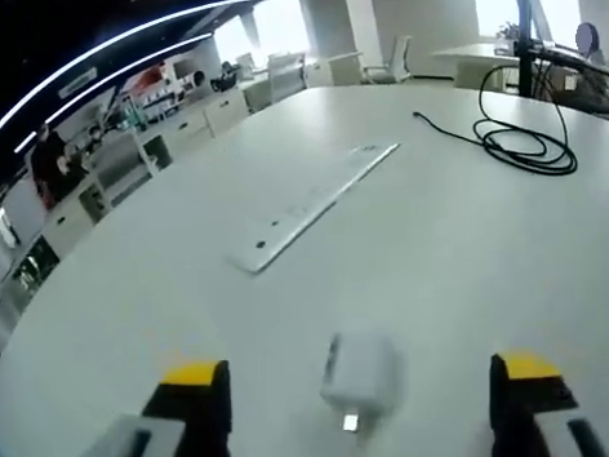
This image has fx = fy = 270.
Pick the farther one: pixel column 364, row 446 or pixel column 269, row 88. -> pixel column 269, row 88
What's the depth of pixel column 173, row 409 in this frame (cm)? -> 6.5 cm
does pixel column 509, row 36 sit closer to the lens than pixel column 287, row 114 does
Yes or no? -> no
How far into the scene is pixel column 254, row 107, counting from the camera (cm)? -> 242.4 cm
Looking at this photo, what's the depth of pixel column 498, row 344 (cm)? -> 13.5 cm
